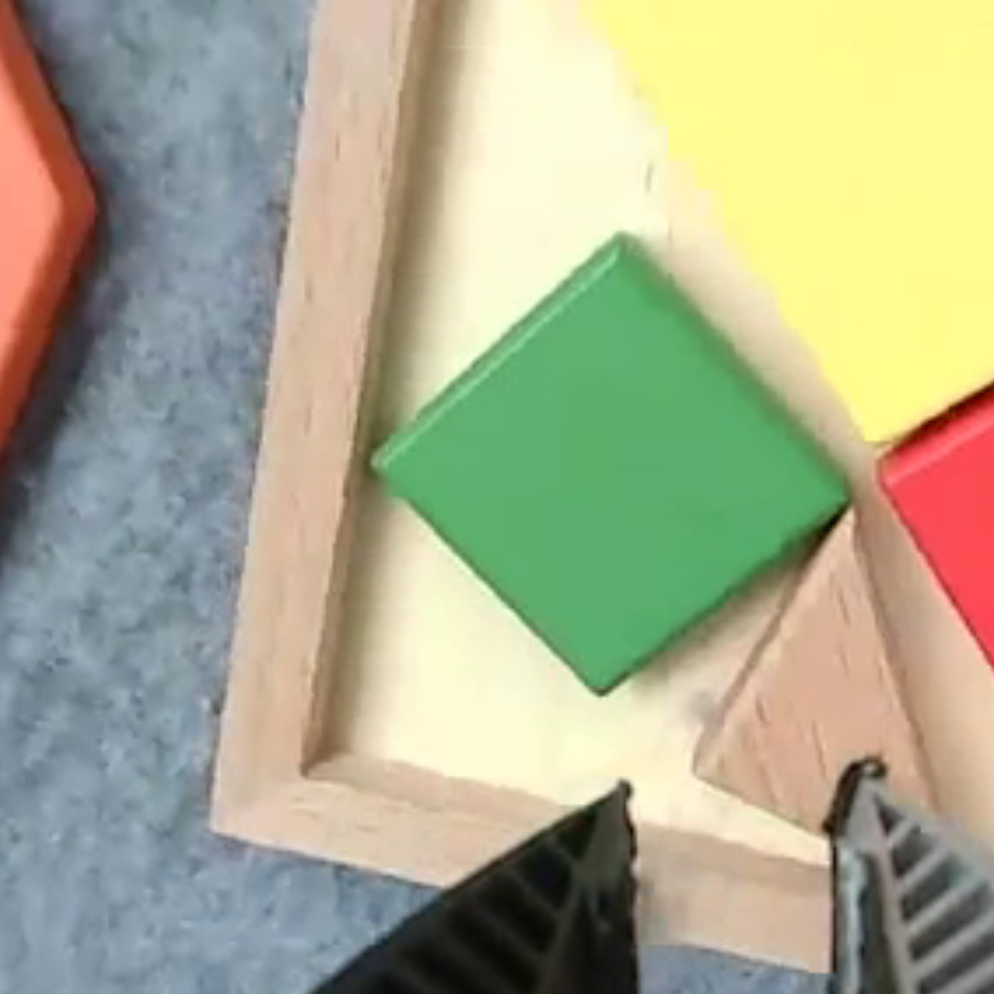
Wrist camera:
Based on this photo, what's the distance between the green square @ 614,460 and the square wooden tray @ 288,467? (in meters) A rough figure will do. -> 0.03 m
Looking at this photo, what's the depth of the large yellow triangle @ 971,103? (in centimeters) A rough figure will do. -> 15 cm
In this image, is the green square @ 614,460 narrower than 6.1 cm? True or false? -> True
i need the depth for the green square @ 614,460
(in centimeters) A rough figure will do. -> 16 cm
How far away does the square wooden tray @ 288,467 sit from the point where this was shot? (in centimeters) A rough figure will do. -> 17 cm
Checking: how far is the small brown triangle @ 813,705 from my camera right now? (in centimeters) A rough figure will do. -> 16 cm
